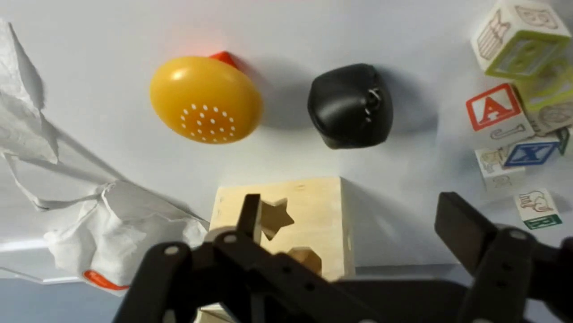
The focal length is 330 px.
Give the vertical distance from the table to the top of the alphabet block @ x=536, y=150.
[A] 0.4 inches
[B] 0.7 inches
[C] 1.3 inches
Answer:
[C] 1.3 inches
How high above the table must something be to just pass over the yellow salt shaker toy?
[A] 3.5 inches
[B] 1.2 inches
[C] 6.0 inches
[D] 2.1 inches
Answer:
[D] 2.1 inches
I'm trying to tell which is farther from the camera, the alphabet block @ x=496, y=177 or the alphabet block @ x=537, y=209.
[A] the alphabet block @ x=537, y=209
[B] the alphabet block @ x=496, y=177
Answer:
[A] the alphabet block @ x=537, y=209
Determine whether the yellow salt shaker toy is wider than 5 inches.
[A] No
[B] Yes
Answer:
[A] No
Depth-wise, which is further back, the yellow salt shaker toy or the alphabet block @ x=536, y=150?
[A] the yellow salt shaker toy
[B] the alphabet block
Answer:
[B] the alphabet block
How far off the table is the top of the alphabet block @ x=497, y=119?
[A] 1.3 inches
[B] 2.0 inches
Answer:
[A] 1.3 inches
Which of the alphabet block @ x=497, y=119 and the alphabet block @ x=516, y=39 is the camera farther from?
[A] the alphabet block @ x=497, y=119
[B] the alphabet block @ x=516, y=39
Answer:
[A] the alphabet block @ x=497, y=119
